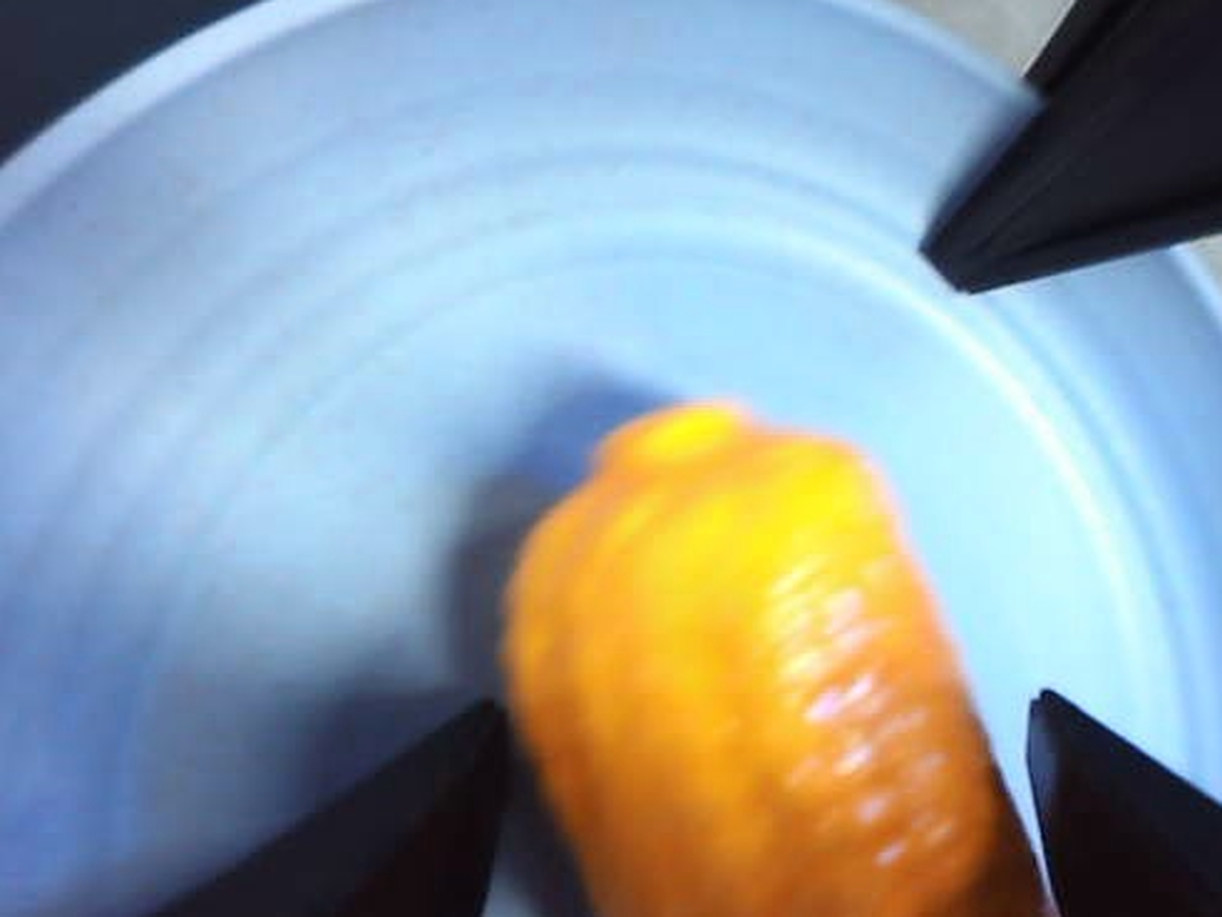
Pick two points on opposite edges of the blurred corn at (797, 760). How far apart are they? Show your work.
Actual span ≈ 4.2 cm
Endpoints: (571, 845), (969, 697)
Apparent span = √((969 − 571)² + (845 − 697)²) = 425 px
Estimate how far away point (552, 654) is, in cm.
10.8
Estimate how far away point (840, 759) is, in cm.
9.9
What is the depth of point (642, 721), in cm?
10.3
